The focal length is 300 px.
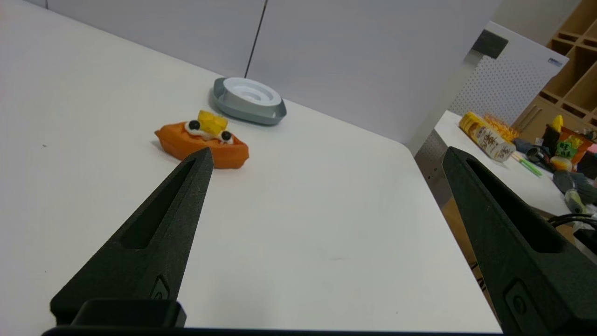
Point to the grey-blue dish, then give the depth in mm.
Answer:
(277, 116), 538 mm

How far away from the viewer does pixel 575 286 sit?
0.06 meters

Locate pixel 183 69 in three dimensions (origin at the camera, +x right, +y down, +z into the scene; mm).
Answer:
(-233, -200, 599)

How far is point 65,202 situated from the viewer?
0.27m

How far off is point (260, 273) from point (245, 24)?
0.49 metres

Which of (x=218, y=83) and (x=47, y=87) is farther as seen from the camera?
(x=218, y=83)

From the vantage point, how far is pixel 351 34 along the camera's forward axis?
0.59m

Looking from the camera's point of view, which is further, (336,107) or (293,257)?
(336,107)

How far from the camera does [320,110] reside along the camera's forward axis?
0.68 m

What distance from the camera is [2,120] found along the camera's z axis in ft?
1.06

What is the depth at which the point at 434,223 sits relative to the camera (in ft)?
1.57

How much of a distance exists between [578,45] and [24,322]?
3359 mm

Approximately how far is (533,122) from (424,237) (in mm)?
2717

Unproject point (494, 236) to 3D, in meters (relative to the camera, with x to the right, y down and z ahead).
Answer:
(0.054, 0.019, 0.084)

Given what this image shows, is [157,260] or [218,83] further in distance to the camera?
[218,83]

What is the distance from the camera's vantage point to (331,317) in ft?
0.91

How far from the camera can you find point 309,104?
676 millimetres

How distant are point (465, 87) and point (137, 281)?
1524 mm
